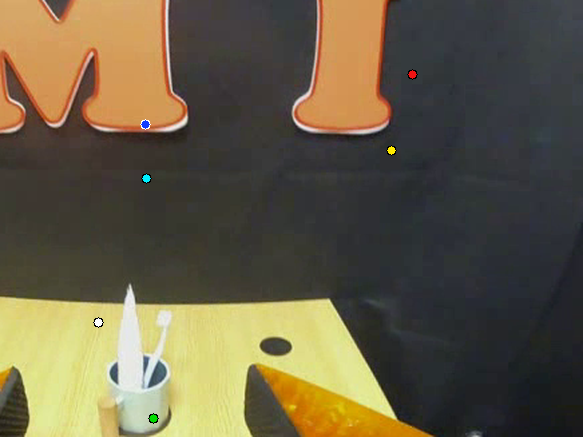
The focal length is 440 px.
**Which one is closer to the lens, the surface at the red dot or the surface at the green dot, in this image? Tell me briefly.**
The surface at the green dot is the nearer one.

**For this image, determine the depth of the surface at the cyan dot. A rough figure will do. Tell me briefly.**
I'd estimate 66 centimeters.

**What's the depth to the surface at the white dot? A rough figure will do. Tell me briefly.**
71 centimeters.

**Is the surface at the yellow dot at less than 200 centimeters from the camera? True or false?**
true

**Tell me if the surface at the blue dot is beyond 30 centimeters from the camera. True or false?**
true

